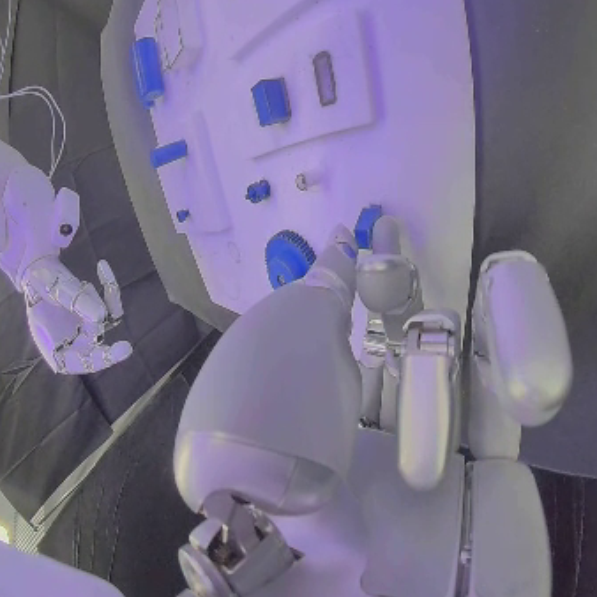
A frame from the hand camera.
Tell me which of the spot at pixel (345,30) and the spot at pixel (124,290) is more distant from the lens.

spot at pixel (124,290)

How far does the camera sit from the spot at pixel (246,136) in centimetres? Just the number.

17.8

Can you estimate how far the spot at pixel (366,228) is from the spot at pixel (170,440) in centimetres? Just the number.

102.4

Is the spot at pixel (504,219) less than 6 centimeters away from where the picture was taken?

No

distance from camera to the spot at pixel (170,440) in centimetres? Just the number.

83.8

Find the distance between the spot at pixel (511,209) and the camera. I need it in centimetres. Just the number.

8.9

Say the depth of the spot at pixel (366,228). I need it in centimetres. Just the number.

13.0

